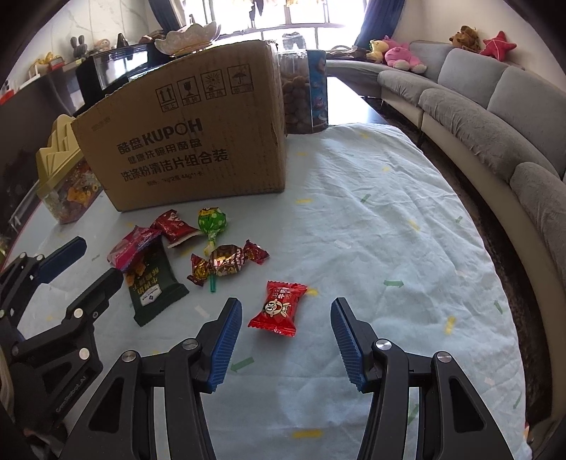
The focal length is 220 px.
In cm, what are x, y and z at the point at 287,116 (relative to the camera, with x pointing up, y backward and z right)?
(19.2, -28.9, 0.3)

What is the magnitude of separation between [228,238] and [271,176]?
0.070 meters

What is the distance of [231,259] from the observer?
0.151 metres

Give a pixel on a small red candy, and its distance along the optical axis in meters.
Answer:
[278,307], 0.123 meters

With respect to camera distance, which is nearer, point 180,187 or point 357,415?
point 357,415

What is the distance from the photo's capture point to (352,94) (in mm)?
509

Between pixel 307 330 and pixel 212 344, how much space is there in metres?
0.068

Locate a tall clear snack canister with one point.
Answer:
[301, 92]

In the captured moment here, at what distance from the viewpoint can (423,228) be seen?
16.9 centimetres

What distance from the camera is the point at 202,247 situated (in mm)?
179

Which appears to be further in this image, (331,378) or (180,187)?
(180,187)

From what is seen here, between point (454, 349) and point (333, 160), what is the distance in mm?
233

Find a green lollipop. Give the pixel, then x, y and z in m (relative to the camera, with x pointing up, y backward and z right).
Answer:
(211, 221), at (0.018, -0.174, -0.062)

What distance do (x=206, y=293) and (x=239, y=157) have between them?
0.388 feet

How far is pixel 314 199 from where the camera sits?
0.673ft

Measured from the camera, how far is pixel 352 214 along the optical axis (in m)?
0.187

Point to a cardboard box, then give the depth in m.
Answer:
[184,138], 0.160 m

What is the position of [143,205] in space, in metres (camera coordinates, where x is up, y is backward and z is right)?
(0.047, -0.223, -0.174)

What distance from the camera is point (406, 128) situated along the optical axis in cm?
123.0

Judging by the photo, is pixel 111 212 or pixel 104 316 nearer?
pixel 104 316

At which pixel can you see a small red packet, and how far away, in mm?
(173, 226), 176 mm

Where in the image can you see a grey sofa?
[495, 117]

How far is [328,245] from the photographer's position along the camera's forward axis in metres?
0.169
